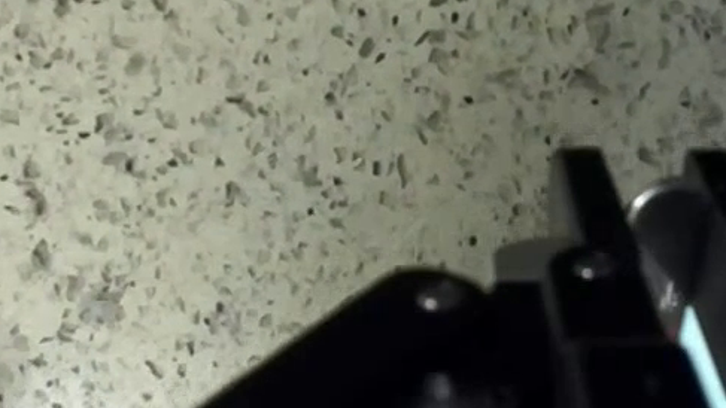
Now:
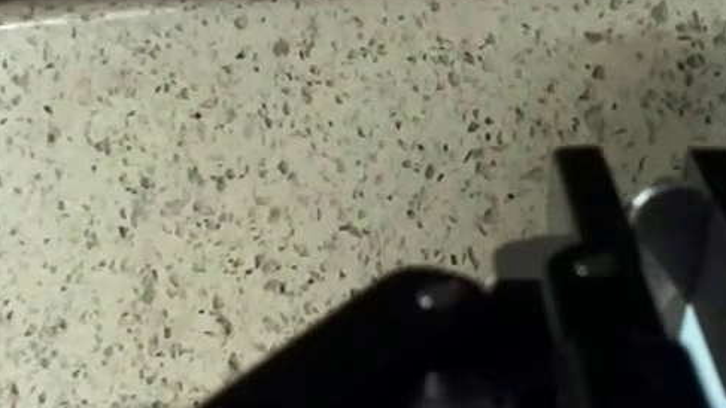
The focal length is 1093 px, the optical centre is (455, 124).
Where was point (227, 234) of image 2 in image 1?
[60, 78]
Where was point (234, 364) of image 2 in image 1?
[42, 256]
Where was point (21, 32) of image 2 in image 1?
out of view
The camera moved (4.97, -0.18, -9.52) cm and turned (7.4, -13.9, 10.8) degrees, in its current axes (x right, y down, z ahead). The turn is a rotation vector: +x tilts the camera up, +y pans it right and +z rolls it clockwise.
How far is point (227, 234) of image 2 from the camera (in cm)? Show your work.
In image 1: (60, 78)
Lens distortion: small
With the camera's turn undone = (60, 78) rotated by (-7.4, 13.9, -10.8) degrees = (349, 265)
Parallax in x = 349 - 227 = 122 px
Pixels from centre = 349 - 455 = -106 px
Depth = (focal length * move right - pixels from centre * move ahead) / parallax = (1093 * 4.97 - (-106) * (-9.52)) / 122 = (5432.21 - 1009.12) / 122 = 4423.09 / 122 = 36.3 cm
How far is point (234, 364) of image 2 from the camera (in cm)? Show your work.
In image 1: (42, 256)
Lens distortion: small
With the camera's turn undone = (42, 256) rotated by (-7.4, 13.9, -10.8) degrees = (360, 440)
Parallax in x = 360 - 234 = 126 px
Pixels from centre = 360 - 455 = -95 px
Depth = (focal length * move right - pixels from centre * move ahead) / parallax = (1093 * 4.97 - (-95) * (-9.52)) / 126 = (5432.21 - 904.4) / 126 = 4527.81 / 126 = 35.9 cm
